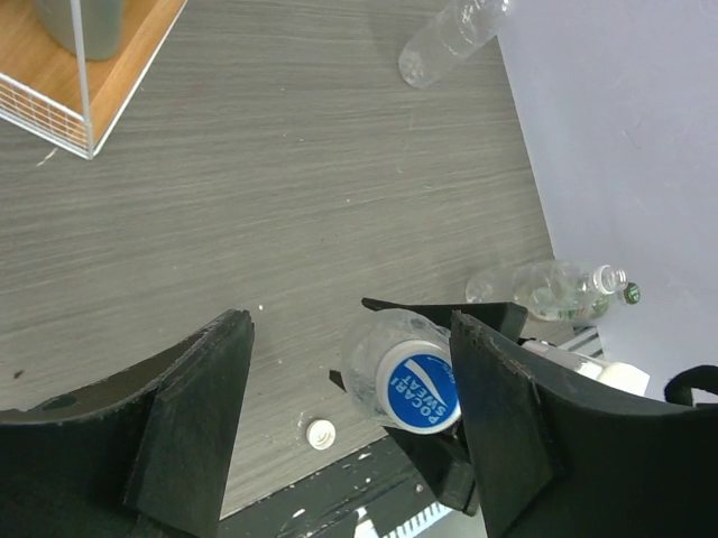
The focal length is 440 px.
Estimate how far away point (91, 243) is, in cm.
40.1
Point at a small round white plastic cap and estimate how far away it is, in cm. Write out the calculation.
Position in the image: (320, 432)
Edge pixels: (321, 419), (321, 450)
Apparent span = 450 - 419 = 31 px
Physical span: about 3.3 cm
Distance from the camera = focal length * physical span / apparent span = 440 * 3.3 / 31 = 46.8 cm
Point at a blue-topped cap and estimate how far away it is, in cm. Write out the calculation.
Position in the image: (417, 392)
Edge pixels: (407, 341), (425, 434)
Apparent span = sqrt((425 - 407)^2 + (434 - 341)^2) = 95 px
Physical span: about 3.2 cm
Distance from the camera = focal length * physical span / apparent span = 440 * 3.2 / 95 = 14.8 cm
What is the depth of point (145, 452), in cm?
7.4
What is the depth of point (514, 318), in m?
0.203
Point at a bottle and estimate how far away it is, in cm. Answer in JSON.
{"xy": [467, 22], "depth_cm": 51.3}
